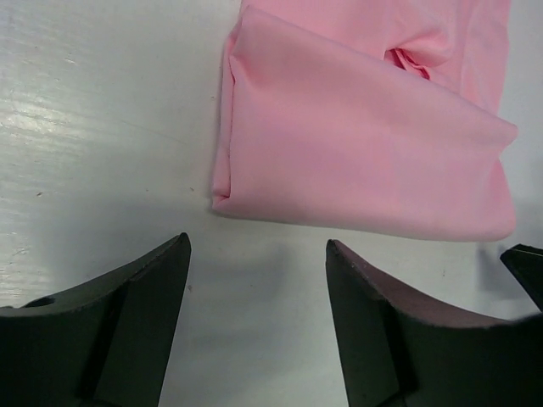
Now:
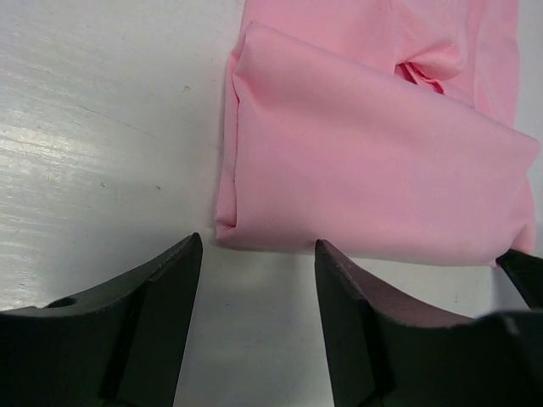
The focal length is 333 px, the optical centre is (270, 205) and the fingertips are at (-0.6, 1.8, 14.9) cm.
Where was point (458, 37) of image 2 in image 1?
[448, 25]
